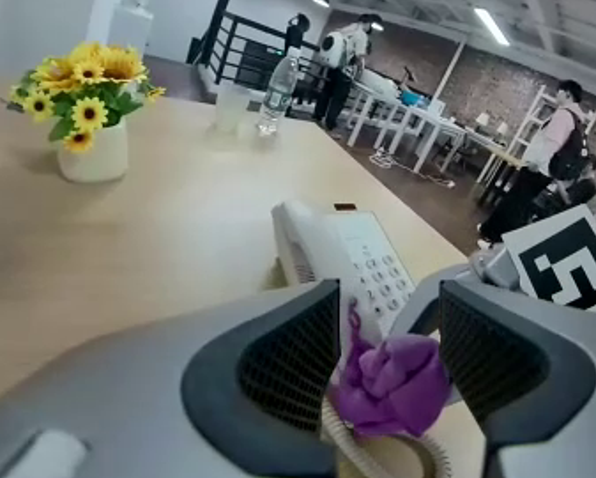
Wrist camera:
- How far into the scene is pixel (487, 114), counting from the camera (m)?
- Its depth is about 3.65 meters.
- From this vantage point, how far off is pixel (547, 57) (m)?
- It's about 2.48 meters away.
- Which lies at the greater depth: the cloth located at (386, 383) or pixel (496, 13)?
- Pixel (496, 13) is the farther one.
- Which one is deeper in the image, pixel (455, 112) or pixel (547, 103)?
- It would be pixel (455, 112).
- Give me the range from the camera to pixel (469, 268). I need it in m.
- Estimated at 0.19 meters.
- Give me the depth of pixel (411, 144). I need it in m.
- Its depth is about 4.11 meters.
- Not the pixel distance, the real one: how far is pixel (469, 268) from the cloth located at (386, 383) (m)?
- Estimated: 0.11 meters.
